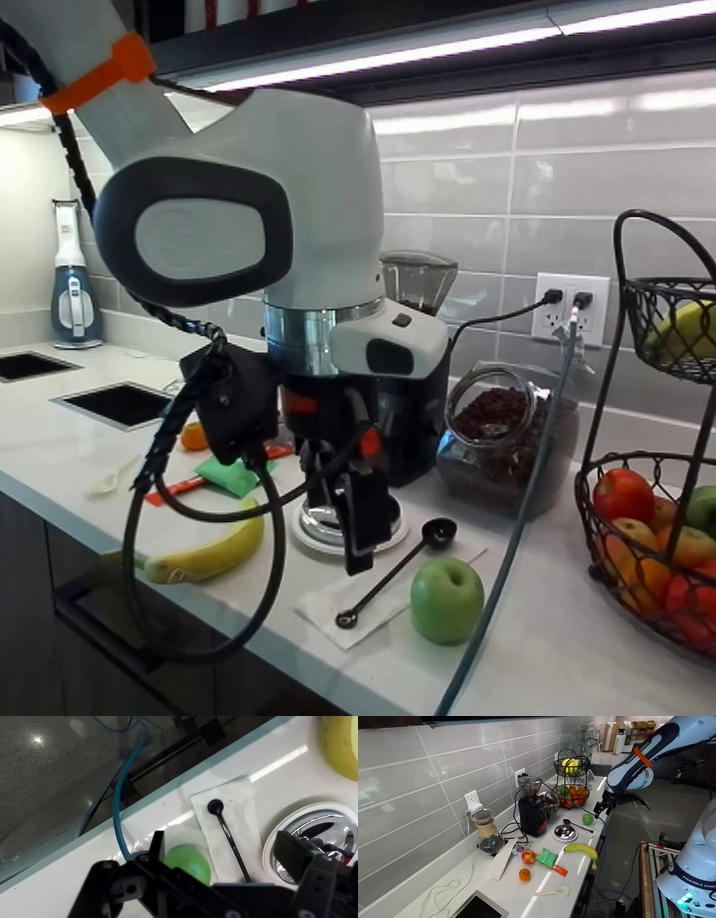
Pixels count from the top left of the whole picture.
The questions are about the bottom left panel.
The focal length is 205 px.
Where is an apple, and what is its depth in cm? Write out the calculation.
Pixel: (193, 864)
Edges: (169, 850), (210, 870)
Apparent span = sqrt((210 - 169)**2 + (870 - 850)**2) = 46 px
Physical span ~ 6.1 cm
Distance from the camera = focal length * physical span / apparent span = 205 * 6.1 / 46 = 27.2 cm
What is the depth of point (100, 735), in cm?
100.9
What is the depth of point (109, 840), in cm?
28.5
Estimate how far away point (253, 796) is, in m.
0.271
